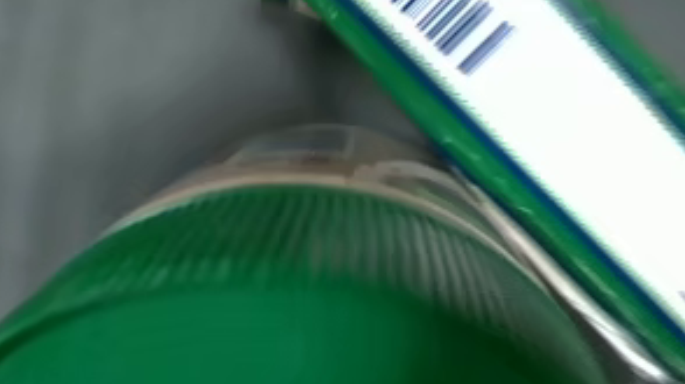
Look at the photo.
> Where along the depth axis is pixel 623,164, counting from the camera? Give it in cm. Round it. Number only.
11
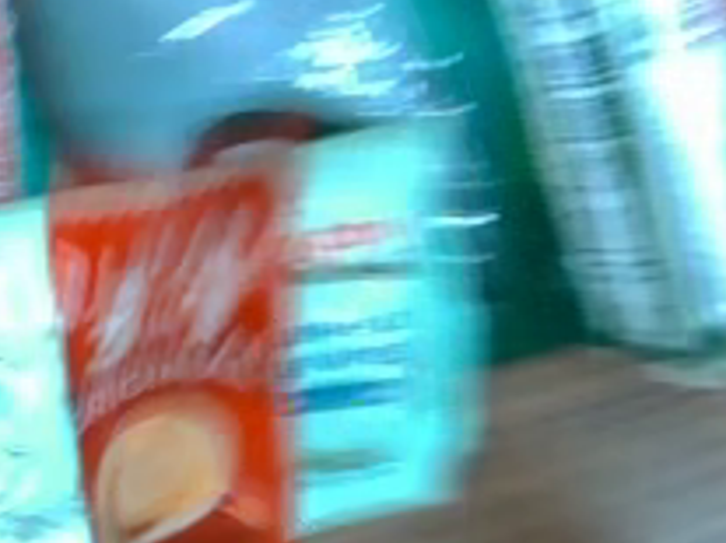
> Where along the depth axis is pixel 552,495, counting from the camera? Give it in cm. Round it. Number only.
28
